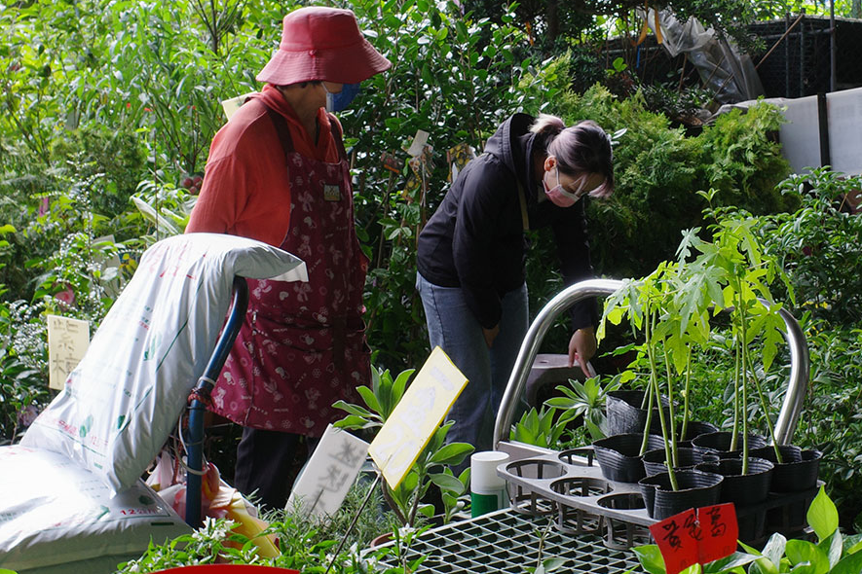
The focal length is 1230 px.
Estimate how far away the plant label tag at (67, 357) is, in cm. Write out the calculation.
Edges: (57, 315), (61, 389)
Real span ≈ 15.9 cm
Span in the image = √((61 - 57)² + (389 - 315)²) = 74 px
Depth = focal length × real span / span in the image = 1230 × 15.9 / 74 = 264.3 cm
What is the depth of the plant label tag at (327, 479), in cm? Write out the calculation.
Edges: (352, 434), (303, 518)
Real span ≈ 15.6 cm
Span in the image = √((352 - 303)² + (518 - 434)²) = 97 px
Depth = focal length × real span / span in the image = 1230 × 15.6 / 97 = 197.8 cm
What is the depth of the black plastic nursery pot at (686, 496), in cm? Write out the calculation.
Edges: (645, 501), (722, 478)
Real span ≈ 10.6 cm
Span in the image = √((722 - 645)² + (501 - 478)²) = 80 px
Depth = focal length × real span / span in the image = 1230 × 10.6 / 80 = 163.0 cm
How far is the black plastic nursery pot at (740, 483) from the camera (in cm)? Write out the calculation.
Edges: (714, 470), (772, 470)
Real span ≈ 8.2 cm
Span in the image = 772 - 714 = 58 px
Depth = focal length × real span / span in the image = 1230 × 8.2 / 58 = 173.9 cm
